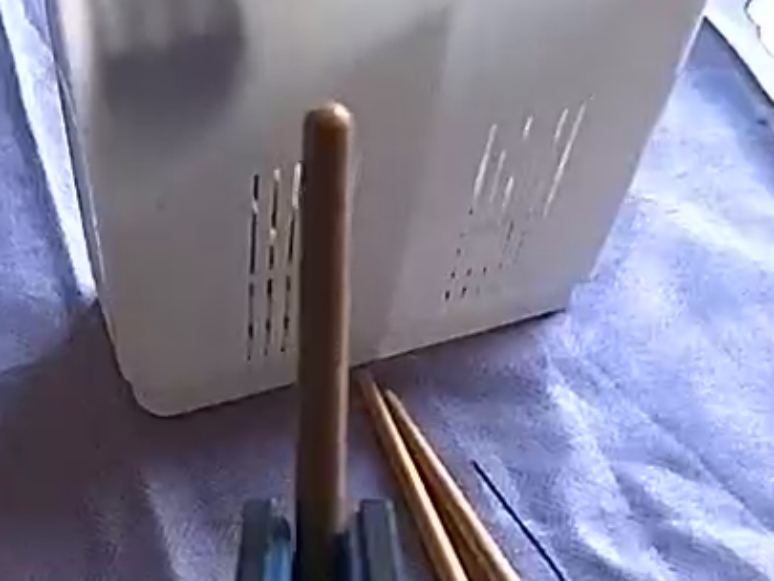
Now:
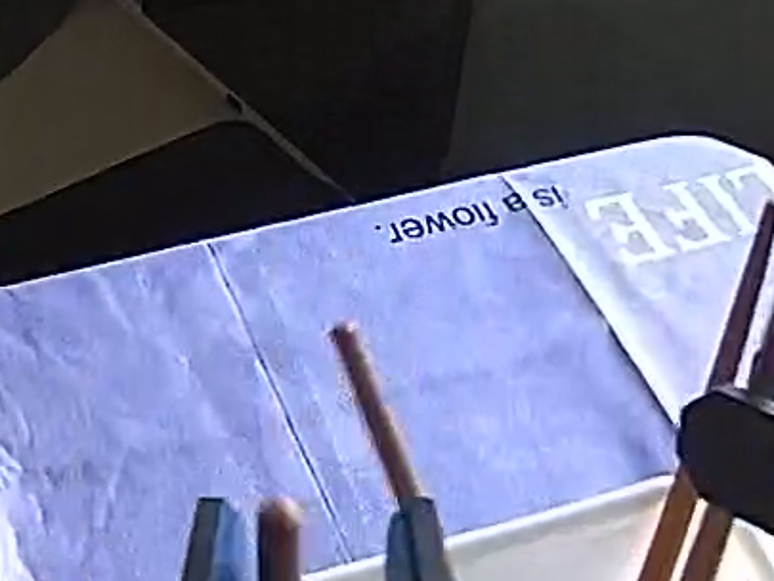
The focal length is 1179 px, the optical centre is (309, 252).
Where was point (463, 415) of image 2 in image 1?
out of view
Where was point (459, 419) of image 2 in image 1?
out of view
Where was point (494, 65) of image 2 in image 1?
out of view
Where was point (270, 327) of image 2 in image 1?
out of view
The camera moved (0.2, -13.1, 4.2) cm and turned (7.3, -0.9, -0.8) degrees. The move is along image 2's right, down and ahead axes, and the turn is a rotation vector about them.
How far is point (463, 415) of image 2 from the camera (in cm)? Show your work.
In image 1: out of view, so can't triangulate
Estimated depth ≈ 41.8 cm
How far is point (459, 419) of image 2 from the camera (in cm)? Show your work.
In image 1: out of view, so can't triangulate
Estimated depth ≈ 41.6 cm
